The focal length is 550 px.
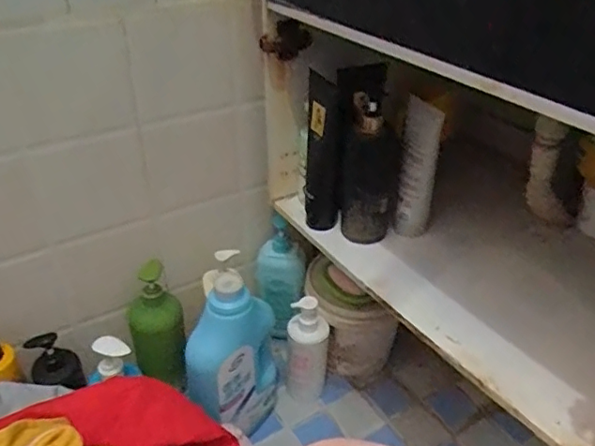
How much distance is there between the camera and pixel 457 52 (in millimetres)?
798

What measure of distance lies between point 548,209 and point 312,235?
1.074 feet

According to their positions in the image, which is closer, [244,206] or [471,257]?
[471,257]

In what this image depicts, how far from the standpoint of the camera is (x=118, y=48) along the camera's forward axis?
76.3 cm

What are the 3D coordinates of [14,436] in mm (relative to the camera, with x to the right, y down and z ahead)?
(-289, 218, 564)

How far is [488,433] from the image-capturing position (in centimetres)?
92.0

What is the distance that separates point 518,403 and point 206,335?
0.411 metres

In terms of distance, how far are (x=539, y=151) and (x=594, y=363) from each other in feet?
0.868

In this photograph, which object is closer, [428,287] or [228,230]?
[428,287]

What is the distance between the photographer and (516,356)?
61.6cm

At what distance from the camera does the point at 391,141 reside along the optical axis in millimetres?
738

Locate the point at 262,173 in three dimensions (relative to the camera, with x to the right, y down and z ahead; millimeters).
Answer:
(-59, -83, 927)

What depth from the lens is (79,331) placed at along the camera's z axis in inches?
35.26

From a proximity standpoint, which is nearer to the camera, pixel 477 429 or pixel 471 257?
pixel 471 257

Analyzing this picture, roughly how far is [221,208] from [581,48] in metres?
0.624

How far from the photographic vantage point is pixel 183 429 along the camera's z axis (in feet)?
2.238

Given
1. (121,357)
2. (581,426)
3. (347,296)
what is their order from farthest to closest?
(347,296)
(121,357)
(581,426)

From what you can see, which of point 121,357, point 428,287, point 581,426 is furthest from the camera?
point 121,357

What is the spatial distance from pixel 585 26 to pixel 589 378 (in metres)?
0.550

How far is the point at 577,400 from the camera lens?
56.0 cm

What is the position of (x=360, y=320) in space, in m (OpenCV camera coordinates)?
(0.105, 0.163, 0.920)

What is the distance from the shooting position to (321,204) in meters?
0.810

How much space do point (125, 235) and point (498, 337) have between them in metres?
0.554
